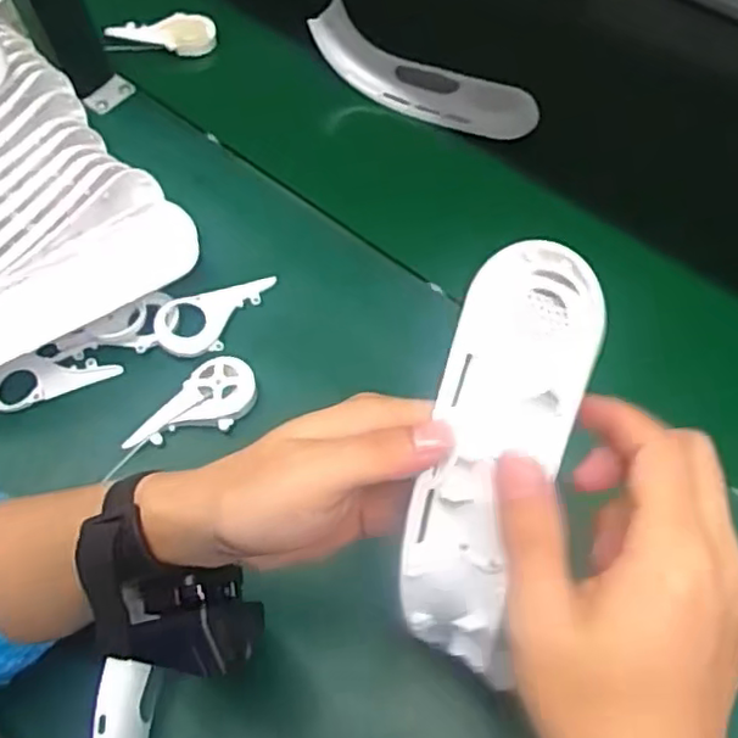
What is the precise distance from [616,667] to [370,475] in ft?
0.341

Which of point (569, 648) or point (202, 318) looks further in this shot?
point (202, 318)

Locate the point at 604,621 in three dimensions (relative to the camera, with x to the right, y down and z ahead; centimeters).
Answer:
(7.3, 7.9, 23.3)

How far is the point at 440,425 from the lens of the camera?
0.284 metres

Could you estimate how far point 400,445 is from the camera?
0.279 metres

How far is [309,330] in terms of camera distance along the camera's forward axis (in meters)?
0.537

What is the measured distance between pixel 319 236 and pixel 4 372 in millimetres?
246

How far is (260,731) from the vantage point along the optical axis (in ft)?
1.416

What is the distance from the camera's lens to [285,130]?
731 mm

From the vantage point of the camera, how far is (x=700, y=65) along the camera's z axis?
1035 mm

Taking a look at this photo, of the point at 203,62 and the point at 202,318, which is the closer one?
the point at 202,318

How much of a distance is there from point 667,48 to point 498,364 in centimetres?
95.3

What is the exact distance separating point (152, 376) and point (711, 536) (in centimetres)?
38.5

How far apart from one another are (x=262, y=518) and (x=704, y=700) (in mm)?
160

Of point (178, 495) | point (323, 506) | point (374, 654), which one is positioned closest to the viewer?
point (323, 506)

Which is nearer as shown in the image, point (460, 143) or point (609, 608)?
point (609, 608)

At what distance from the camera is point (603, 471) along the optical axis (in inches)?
10.98

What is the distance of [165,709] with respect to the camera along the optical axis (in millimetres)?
433

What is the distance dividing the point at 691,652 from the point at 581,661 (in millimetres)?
33

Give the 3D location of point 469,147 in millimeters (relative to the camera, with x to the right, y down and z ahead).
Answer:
(95, -208, 705)

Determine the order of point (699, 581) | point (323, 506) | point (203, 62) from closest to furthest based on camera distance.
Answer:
1. point (699, 581)
2. point (323, 506)
3. point (203, 62)

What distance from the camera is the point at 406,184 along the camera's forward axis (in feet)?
2.403

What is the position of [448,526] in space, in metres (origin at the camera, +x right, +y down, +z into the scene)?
(0.033, 0.064, 0.305)
